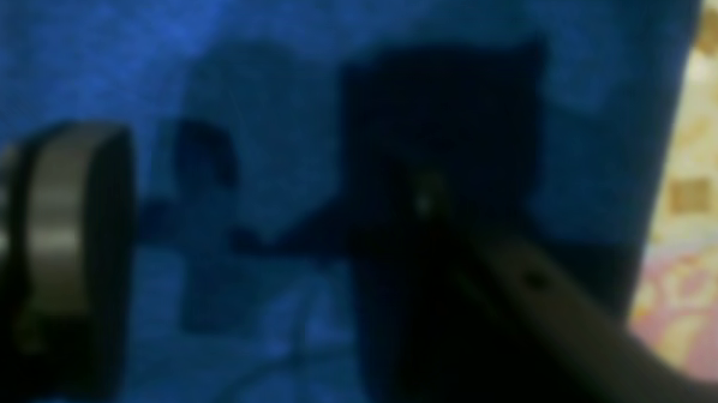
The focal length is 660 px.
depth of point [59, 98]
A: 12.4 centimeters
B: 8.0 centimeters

A

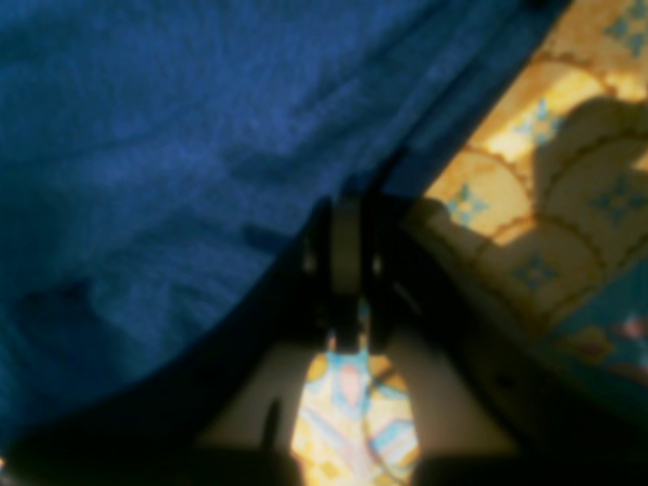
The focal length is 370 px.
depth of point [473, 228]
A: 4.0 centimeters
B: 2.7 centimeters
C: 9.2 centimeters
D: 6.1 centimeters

C

